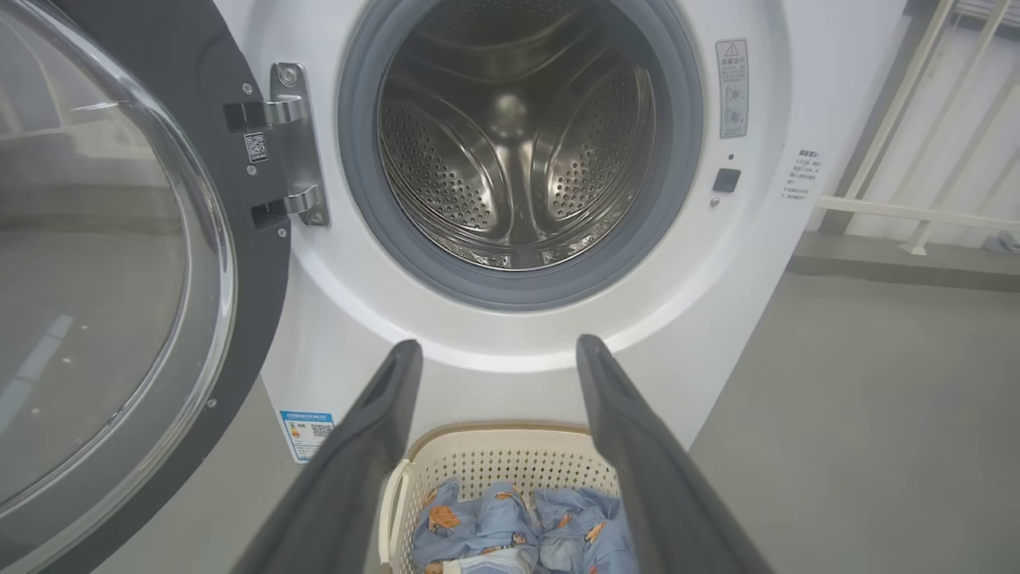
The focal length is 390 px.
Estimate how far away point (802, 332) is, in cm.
97.8
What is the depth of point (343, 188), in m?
0.362
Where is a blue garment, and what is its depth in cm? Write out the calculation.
Pixel: (476, 527)
Opposite edges: (417, 524), (534, 529)
Span in pixels = √((534 − 417)² + (529 − 524)²) = 117 px
Actual span ≈ 13.5 cm
Depth = focal length × actual span ÷ span in pixels = 390 × 13.5 ÷ 117 = 45.0 cm
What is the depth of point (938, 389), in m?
0.823
